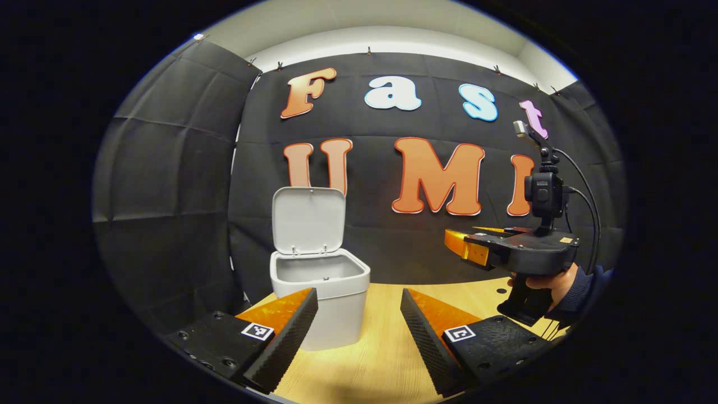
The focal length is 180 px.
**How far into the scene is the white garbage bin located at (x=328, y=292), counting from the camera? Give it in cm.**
Roughly 31.8 cm.

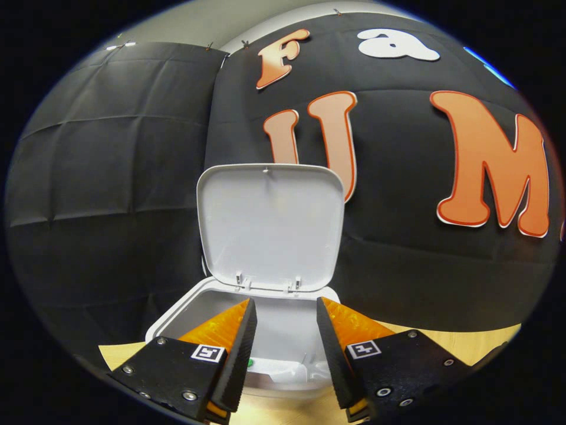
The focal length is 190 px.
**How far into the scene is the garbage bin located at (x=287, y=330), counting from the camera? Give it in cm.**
Roughly 27.4 cm.

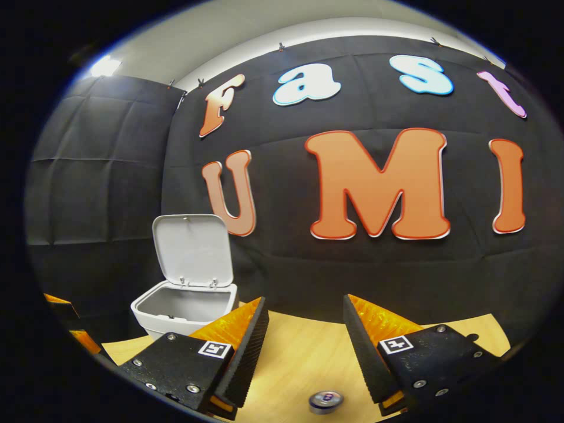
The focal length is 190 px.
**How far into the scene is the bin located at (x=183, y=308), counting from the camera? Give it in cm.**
Roughly 38.2 cm.

